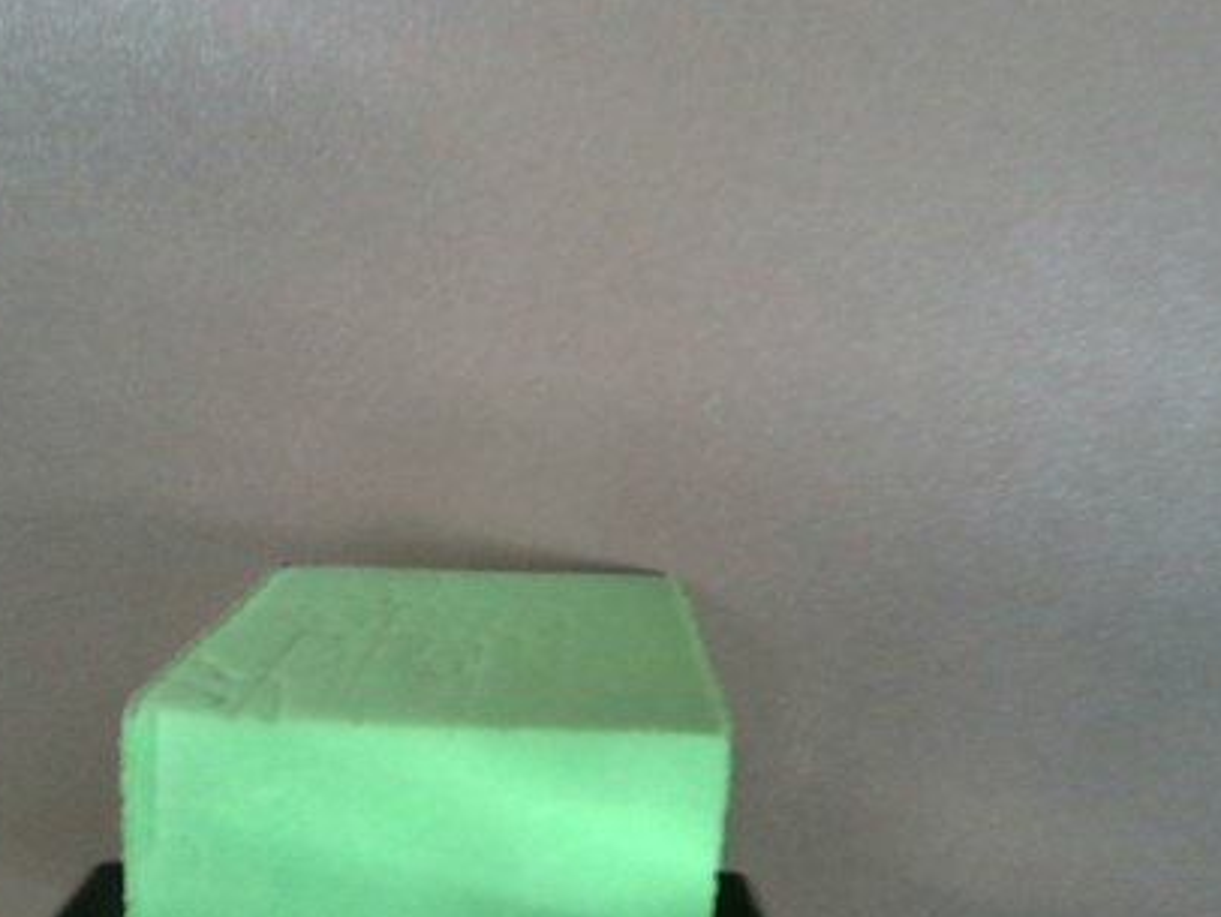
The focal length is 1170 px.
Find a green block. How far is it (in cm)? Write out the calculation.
Location: (428, 795)
Edge pixels: (127, 892), (711, 892)
Apparent size = 711 - 127 = 584 px
Actual size ~ 5.3 cm
Distance = focal length * actual size / apparent size = 1170 * 5.3 / 584 = 10.6 cm
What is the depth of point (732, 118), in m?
0.154
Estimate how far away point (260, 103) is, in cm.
15.7
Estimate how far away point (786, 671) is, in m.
0.168
